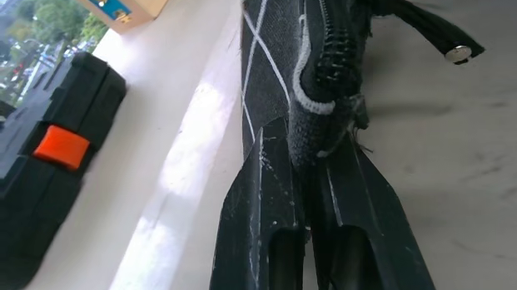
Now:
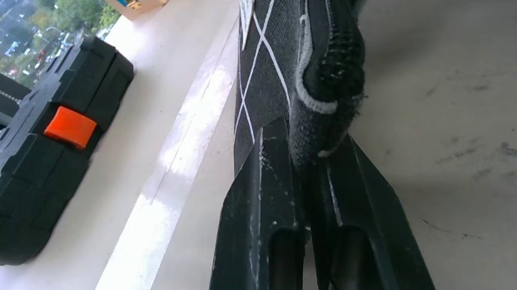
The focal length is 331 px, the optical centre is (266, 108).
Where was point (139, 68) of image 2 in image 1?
[132, 83]
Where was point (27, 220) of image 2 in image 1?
[15, 248]
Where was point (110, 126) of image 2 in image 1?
[102, 144]
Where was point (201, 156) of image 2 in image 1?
[206, 176]
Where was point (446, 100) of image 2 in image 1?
[464, 117]
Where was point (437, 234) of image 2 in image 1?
[468, 256]
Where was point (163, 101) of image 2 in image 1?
[160, 118]
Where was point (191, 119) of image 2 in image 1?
[193, 137]
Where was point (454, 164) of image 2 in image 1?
[478, 182]
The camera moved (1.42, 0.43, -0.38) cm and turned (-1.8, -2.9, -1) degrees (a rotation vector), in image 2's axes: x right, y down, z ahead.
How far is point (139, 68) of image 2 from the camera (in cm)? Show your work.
Match in image 1: (132, 83)
Lens distortion: small
With the camera's turn undone = (132, 83) rotated by (1.8, 2.9, 1) degrees = (151, 71)
Disparity in x = 151 - 139 = 12 px
Pixels from centre = 151 - 266 = -115 px
Depth = (focal length * move right - pixels from centre * move ahead) / disparity = (331 * 1.42 - (-115) * (-0.38)) / 12 = (470.02 - 43.7) / 12 = 426.32 / 12 = 35.5 cm
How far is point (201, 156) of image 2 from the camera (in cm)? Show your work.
Match in image 1: (206, 176)
Lens distortion: small
With the camera's turn undone = (206, 176) rotated by (1.8, 2.9, 1) degrees = (222, 164)
Disparity in x = 222 - 201 = 21 px
Pixels from centre = 222 - 266 = -44 px
Depth = (focal length * move right - pixels from centre * move ahead) / disparity = (331 * 1.42 - (-44) * (-0.38)) / 21 = (470.02 - 16.72) / 21 = 453.3 / 21 = 21.6 cm
